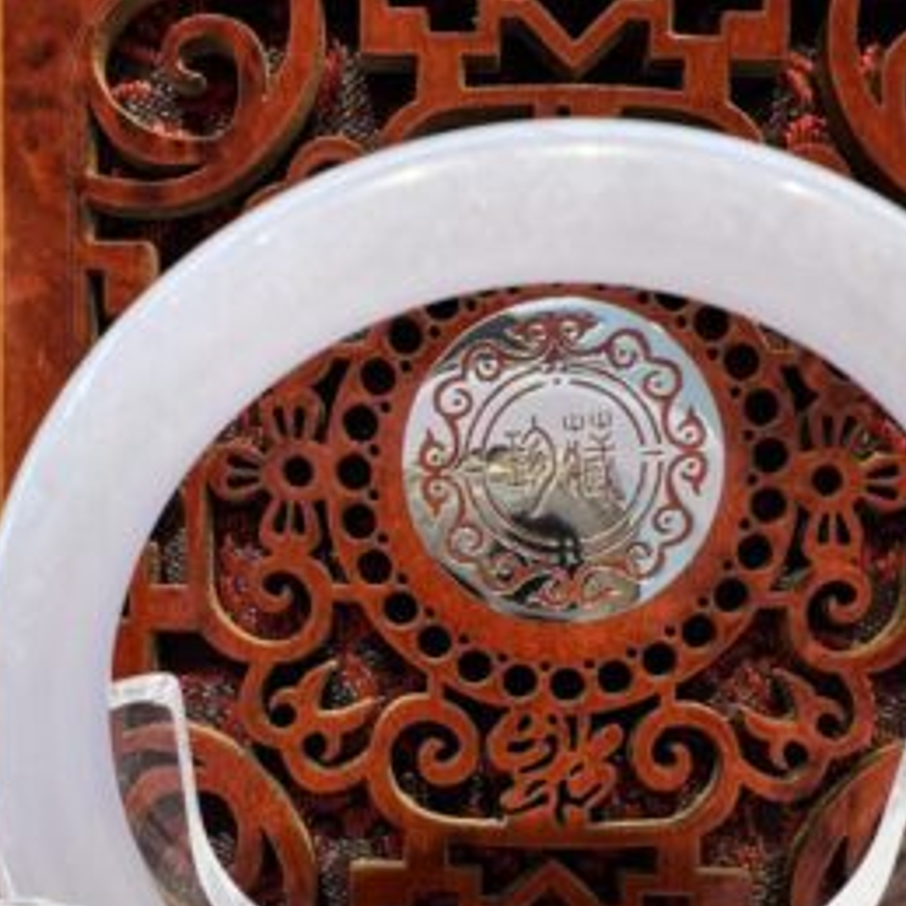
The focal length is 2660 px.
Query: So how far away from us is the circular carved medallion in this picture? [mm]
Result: 241
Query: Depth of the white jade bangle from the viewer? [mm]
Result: 161
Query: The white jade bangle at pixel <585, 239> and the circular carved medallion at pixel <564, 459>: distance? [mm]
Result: 81
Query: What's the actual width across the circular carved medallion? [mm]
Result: 29
